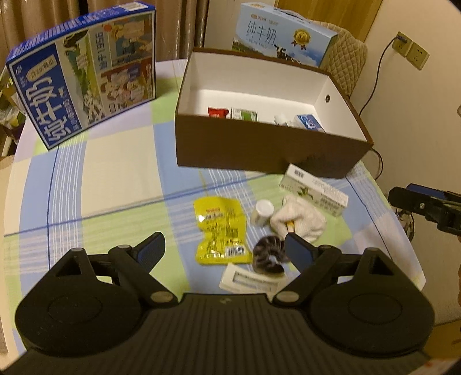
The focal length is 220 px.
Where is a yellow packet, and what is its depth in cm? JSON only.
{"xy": [220, 231], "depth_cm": 30.3}
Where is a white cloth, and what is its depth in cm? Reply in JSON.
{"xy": [300, 218], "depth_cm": 29.3}
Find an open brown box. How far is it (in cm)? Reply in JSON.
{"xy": [259, 144], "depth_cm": 32.3}
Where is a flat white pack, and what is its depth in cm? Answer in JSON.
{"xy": [248, 280], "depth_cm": 25.7}
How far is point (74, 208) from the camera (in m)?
0.294
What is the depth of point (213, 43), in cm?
113.7
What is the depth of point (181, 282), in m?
0.268
